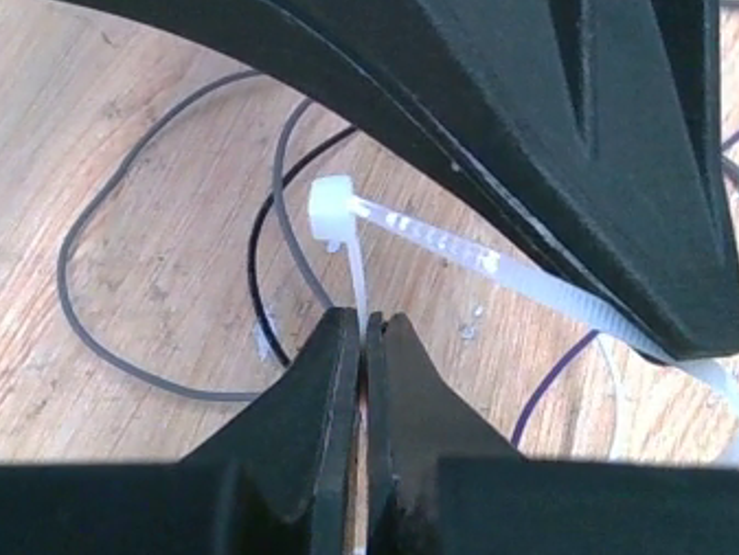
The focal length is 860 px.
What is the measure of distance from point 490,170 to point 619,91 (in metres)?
0.025

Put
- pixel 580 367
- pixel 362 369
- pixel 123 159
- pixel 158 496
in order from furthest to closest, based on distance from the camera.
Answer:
pixel 123 159 → pixel 580 367 → pixel 362 369 → pixel 158 496

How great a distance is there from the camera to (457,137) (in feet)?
0.405

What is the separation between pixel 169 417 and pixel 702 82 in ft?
0.614

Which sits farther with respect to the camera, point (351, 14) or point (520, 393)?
point (520, 393)

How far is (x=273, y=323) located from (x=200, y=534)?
237mm

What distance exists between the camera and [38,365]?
28.7 cm

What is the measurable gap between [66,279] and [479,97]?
0.736 ft

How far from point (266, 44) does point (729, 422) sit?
152 mm

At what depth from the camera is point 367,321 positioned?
13.5 centimetres

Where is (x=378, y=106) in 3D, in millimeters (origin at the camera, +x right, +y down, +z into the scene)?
(1, -26, 130)

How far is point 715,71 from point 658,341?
4.3 centimetres

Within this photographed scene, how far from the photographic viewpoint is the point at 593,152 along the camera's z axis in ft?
0.407

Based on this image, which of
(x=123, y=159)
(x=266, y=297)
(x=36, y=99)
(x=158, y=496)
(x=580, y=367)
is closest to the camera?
(x=158, y=496)

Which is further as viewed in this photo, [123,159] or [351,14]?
[123,159]

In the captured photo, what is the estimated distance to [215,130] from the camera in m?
0.319

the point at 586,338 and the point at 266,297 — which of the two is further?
the point at 266,297

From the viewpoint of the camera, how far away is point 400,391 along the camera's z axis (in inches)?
4.05

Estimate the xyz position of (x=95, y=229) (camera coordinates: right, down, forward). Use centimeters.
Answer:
(-10.0, -1.8, 31.1)

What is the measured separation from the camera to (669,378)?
225mm

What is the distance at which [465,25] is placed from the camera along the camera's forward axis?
0.398 ft

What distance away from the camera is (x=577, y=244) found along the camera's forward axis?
0.124 metres

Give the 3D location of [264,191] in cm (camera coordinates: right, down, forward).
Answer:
(-3.6, -3.0, 29.6)
